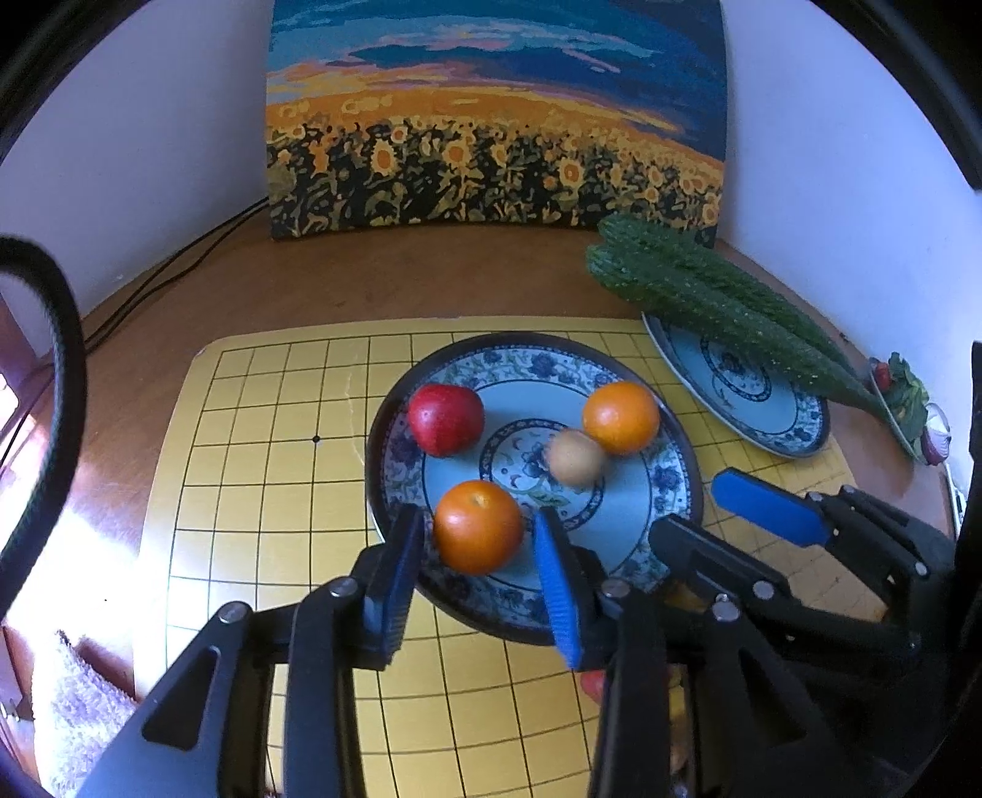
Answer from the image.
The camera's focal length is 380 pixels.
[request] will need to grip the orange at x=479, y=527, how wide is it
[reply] About 2.9 cm
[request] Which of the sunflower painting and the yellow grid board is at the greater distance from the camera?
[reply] The sunflower painting
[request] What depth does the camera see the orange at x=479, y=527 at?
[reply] About 11.1 cm
